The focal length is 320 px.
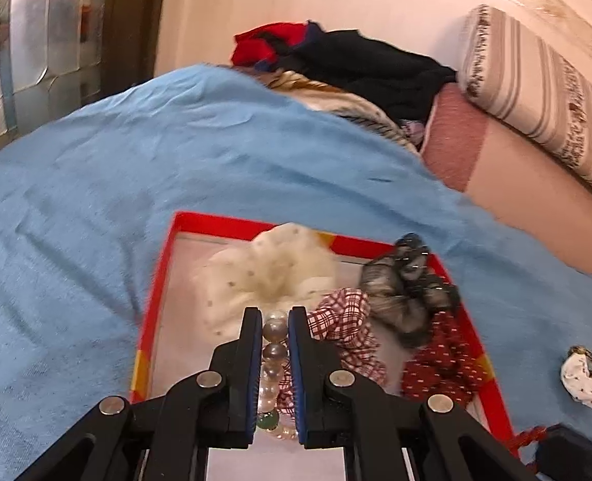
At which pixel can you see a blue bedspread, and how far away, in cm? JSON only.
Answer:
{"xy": [72, 209], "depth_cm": 25.0}

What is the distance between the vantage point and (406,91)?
2.072 ft

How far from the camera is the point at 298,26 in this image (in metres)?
0.695

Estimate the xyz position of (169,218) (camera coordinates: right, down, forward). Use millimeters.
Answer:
(-120, -21, 284)

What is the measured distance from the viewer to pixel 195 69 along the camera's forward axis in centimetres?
53.1

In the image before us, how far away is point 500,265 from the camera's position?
0.399 metres

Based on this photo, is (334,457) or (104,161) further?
(104,161)

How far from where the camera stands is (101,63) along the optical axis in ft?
2.266

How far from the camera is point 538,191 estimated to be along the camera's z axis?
0.534 m

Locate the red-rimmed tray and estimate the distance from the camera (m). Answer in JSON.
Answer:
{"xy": [155, 291], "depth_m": 0.193}

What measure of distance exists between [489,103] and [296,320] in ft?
2.022

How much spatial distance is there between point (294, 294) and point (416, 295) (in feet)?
0.330

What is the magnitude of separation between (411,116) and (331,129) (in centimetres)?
23.8

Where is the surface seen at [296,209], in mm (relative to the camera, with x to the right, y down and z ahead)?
(1, -34, 355)

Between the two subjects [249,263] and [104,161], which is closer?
[249,263]

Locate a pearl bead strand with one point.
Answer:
(272,353)

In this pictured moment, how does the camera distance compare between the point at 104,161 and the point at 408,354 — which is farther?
the point at 104,161

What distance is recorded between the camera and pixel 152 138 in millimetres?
385

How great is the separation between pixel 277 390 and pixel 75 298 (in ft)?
0.565

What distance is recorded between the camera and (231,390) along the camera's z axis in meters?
0.078
